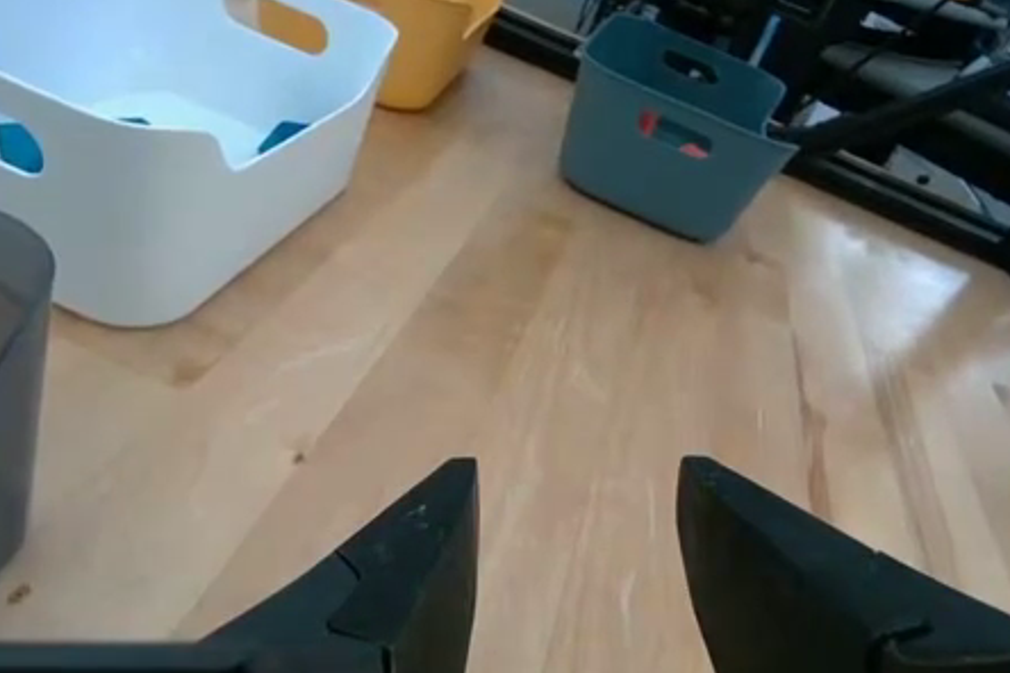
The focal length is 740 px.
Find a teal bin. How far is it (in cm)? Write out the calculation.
Location: (672, 153)
Opposite edges: (577, 90), (771, 174)
Size in the image = sqrt((771 - 577)^2 + (174 - 90)^2) = 211 px
Physical size ≈ 12.6 cm
Depth = focal length * physical size / size in the image = 740 * 12.6 / 211 = 44.2 cm
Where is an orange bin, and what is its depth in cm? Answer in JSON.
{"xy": [440, 5], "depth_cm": 43.1}
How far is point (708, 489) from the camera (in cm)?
9.2
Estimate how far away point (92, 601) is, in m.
0.18
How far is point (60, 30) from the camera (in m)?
0.32
